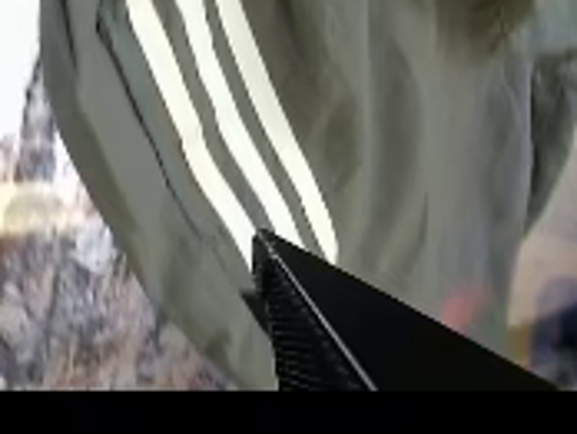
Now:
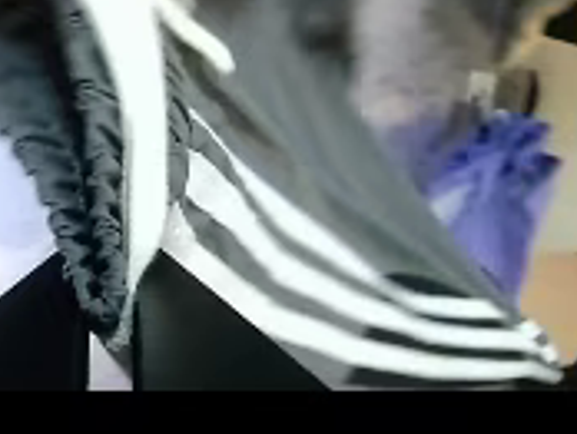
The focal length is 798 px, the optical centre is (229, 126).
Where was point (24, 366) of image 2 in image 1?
on the gripper
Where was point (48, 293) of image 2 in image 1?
on the gripper
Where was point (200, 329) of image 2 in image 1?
on the gripper
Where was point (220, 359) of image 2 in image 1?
on the gripper
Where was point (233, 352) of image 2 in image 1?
on the gripper
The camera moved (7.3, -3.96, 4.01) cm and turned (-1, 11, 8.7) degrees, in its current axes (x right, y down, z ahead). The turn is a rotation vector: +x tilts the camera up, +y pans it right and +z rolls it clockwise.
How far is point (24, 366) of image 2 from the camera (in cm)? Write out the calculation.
Match in image 1: it moves with the camera, so can't triangulate
Depth: about 10.4 cm
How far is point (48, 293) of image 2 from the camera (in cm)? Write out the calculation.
Match in image 1: it moves with the camera, so can't triangulate
Depth: about 12.8 cm
